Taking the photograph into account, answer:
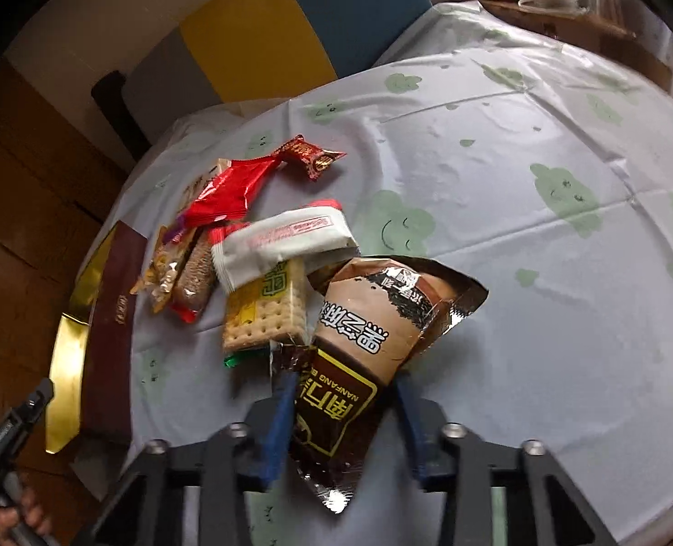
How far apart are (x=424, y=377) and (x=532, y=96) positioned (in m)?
0.294

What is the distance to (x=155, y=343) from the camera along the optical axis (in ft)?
0.695

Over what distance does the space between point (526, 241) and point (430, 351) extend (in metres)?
0.086

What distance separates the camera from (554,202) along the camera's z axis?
138mm

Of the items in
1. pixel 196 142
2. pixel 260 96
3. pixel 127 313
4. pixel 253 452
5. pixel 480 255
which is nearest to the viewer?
pixel 253 452

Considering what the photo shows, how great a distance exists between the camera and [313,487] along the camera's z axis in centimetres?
9.4

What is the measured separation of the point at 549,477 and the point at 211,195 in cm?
27.3

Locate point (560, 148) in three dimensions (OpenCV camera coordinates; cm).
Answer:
(17.6, -10.6, 15.5)

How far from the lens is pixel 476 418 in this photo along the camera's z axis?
102 millimetres

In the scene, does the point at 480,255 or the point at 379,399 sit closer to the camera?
the point at 379,399

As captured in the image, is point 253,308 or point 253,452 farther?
point 253,308

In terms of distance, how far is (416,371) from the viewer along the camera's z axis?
0.124 metres

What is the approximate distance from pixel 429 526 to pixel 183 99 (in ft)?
3.848

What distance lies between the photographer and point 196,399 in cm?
16.5

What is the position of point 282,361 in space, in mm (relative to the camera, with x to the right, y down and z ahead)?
(-25, 40, 123)

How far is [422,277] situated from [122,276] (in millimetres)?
313

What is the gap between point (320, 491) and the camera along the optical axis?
3.65 inches

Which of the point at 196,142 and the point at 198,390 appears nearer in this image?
the point at 198,390

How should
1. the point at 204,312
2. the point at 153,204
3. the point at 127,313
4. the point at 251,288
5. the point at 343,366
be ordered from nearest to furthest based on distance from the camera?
the point at 343,366
the point at 251,288
the point at 204,312
the point at 127,313
the point at 153,204

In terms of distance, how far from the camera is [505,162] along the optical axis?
0.168m

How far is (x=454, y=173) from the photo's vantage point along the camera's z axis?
180mm

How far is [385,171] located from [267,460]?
0.202 m

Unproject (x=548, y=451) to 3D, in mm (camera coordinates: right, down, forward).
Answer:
(62, 50, 52)
